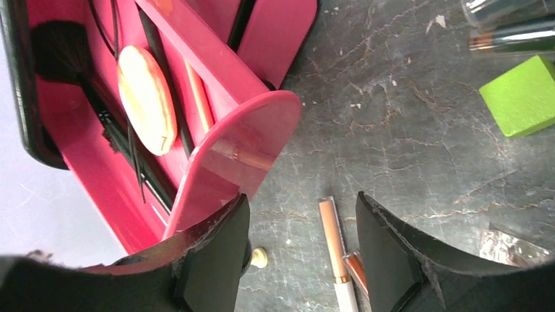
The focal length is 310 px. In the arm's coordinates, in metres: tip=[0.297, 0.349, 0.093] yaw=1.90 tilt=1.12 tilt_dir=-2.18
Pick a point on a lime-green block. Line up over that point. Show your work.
Lime-green block: at (530, 95)
Spot straight below the gripper: (400, 186)
Gap right in the image ≈ 0.076 m
Gap up in the image ≈ 0.047 m
Image right, in the arm's axes = (cos(yaw), sin(yaw)) = (cos(1.90), sin(1.90)) = (-0.323, 0.946)
Image up, in the arm's axes = (-sin(yaw), cos(yaw)) = (-0.946, -0.323)
Move = gap right × image right + gap up × image up = 0.076 × (-0.323, 0.946) + 0.047 × (-0.946, -0.323) = (-0.069, 0.057) m
Target = tip + move = (0.297, 0.349) + (-0.069, 0.057) = (0.228, 0.406) m
Distance to move = √((-0.069)² + 0.057²) = 0.089 m
Lined up to begin with (within 0.02 m)? 0.089 ≥ 0.02, so no
